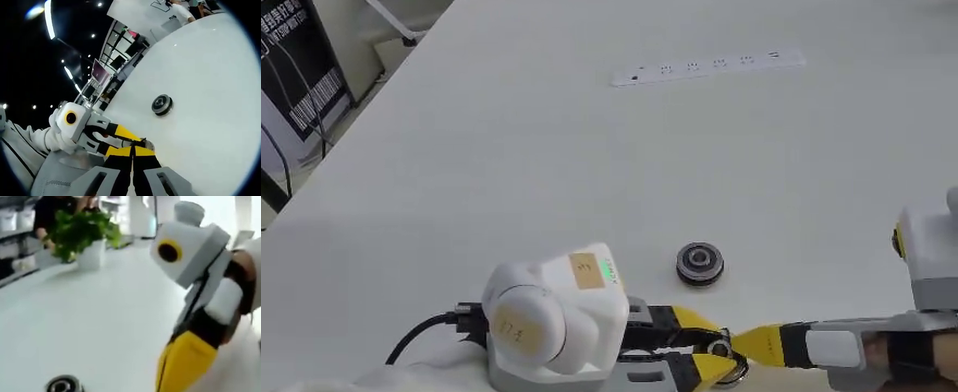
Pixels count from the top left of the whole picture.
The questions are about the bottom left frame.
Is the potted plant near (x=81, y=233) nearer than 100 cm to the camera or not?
Yes
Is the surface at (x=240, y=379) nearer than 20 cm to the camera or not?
Yes
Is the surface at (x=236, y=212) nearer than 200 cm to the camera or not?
No
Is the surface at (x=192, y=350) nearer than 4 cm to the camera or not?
No
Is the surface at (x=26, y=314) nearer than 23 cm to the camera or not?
No
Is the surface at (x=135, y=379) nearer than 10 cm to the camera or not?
No
